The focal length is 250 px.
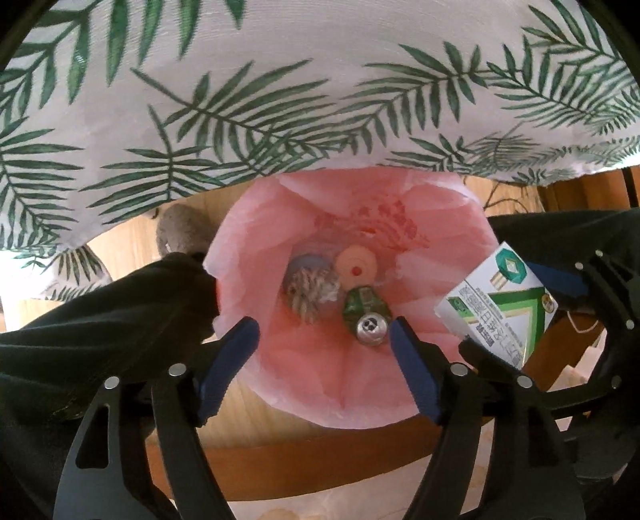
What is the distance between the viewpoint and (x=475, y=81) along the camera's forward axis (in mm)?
76

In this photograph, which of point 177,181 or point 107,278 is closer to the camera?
point 177,181

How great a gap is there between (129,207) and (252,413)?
21.11 inches

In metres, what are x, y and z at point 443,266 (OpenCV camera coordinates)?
(0.178, 0.008, 0.316)

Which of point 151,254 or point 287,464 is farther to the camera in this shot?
point 151,254

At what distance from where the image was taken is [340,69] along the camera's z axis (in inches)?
2.92

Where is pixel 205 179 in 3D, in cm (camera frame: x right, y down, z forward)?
(-7.0, -5.1, 13.6)

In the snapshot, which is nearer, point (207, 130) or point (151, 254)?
point (207, 130)

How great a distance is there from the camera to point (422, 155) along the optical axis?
6.54 inches

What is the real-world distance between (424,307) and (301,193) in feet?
0.798

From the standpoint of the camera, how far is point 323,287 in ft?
1.430

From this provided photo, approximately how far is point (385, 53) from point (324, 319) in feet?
1.278

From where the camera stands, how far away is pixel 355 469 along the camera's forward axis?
0.307m

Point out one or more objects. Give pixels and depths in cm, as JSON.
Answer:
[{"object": "green-and-white cloth", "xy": [310, 292], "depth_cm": 43.5}, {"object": "grey slipper", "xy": [180, 232], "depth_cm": 41.9}, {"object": "pale round lid", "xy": [355, 262], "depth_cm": 44.0}, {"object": "pink bag", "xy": [256, 288], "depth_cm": 24.5}, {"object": "palm-leaf tablecloth", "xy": [280, 80], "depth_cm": 7.6}, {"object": "green can", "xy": [366, 316], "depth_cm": 38.9}]

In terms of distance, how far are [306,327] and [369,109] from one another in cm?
33.3

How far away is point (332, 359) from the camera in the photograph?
1.072ft

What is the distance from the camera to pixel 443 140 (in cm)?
14.4

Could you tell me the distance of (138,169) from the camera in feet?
0.323
